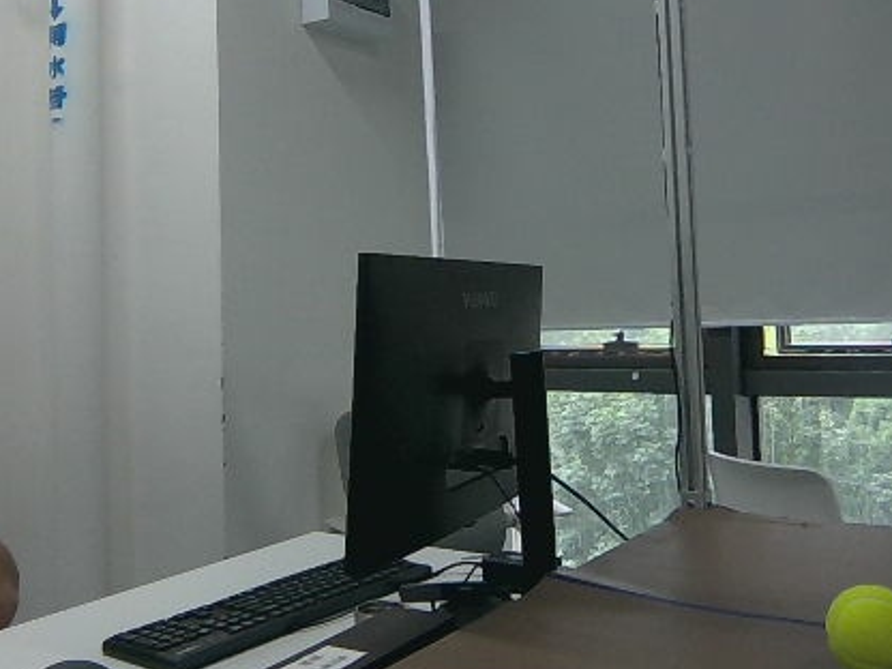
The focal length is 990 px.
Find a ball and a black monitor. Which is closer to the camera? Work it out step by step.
Ball: at (871, 620), depth ≈ 74.0 cm
Black monitor: at (447, 417), depth ≈ 113.5 cm
Comparison: 74.0 < 113.5
Closer: ball
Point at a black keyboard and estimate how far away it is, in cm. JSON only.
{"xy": [194, 637], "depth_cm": 114.6}
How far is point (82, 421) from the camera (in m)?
2.366
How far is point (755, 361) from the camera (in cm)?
275.8
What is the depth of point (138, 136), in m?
2.420
